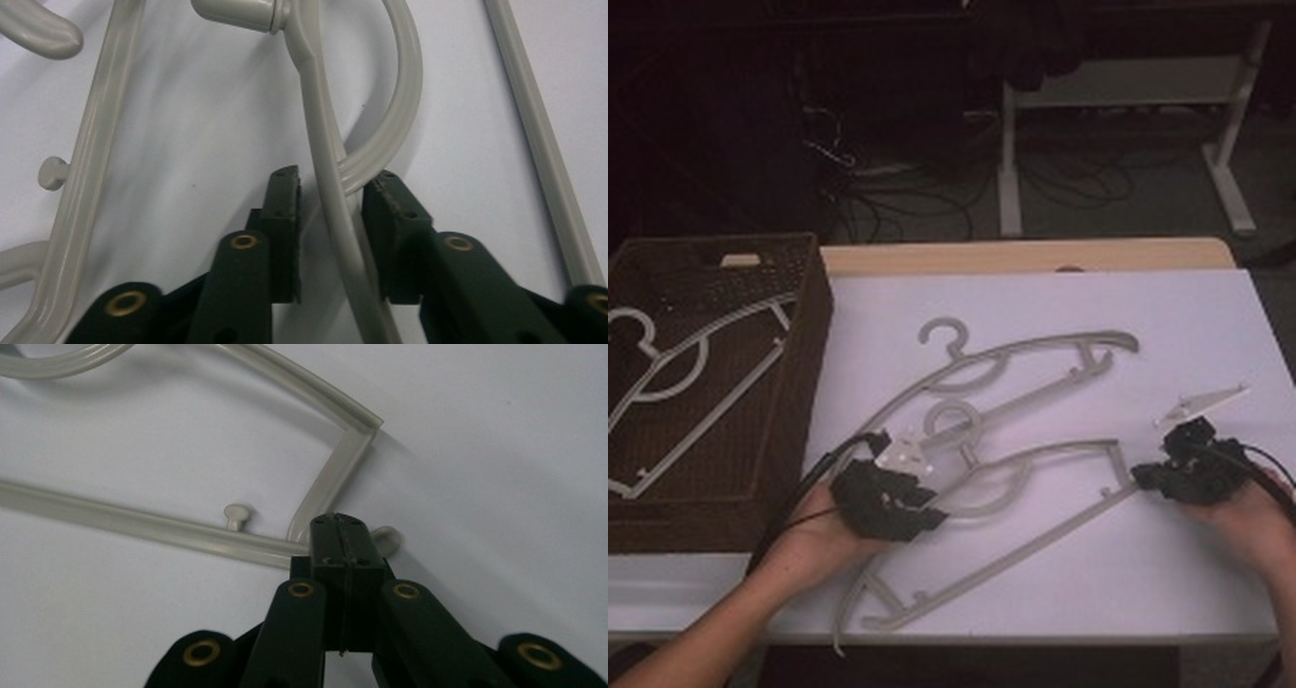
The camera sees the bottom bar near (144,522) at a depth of 0.13 m.
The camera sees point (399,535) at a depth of 0.12 m.
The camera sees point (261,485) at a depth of 0.13 m.
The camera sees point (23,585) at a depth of 0.12 m.
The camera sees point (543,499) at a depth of 0.12 m.
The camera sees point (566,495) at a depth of 0.12 m.
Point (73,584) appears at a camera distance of 0.12 m.
